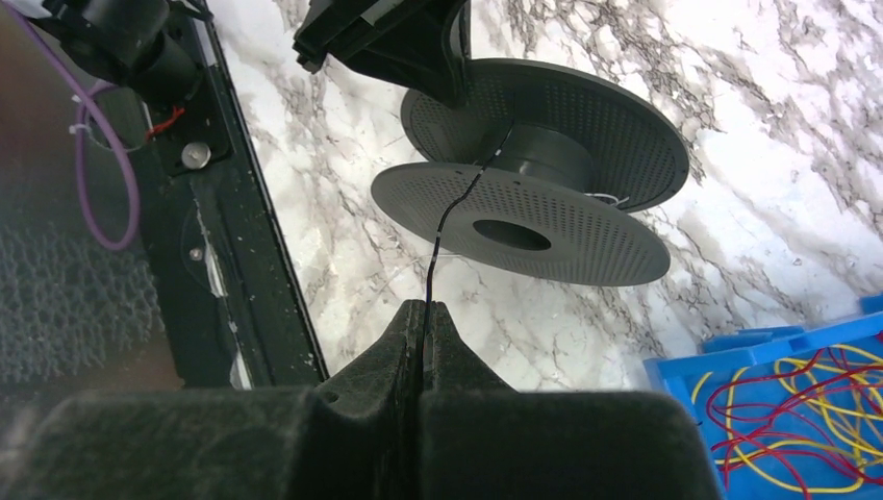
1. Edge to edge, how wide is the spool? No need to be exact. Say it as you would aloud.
Nineteen centimetres.
